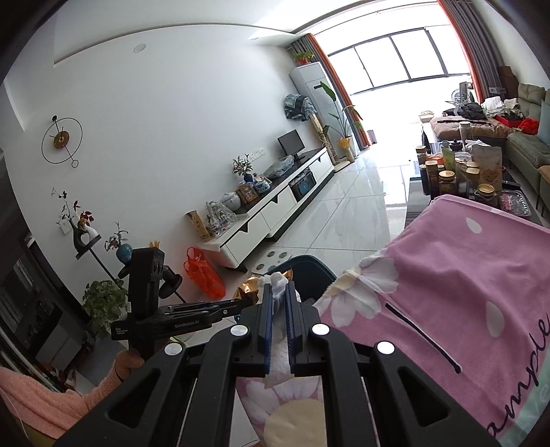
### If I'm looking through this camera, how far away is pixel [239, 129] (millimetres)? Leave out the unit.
2026

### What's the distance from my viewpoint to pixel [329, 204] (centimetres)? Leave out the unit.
205.7

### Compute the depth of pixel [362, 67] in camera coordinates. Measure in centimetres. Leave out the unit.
295.8

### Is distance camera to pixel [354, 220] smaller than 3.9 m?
Yes.

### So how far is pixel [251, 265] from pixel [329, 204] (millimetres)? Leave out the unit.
978

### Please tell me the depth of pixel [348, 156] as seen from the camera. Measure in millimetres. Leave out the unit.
2850

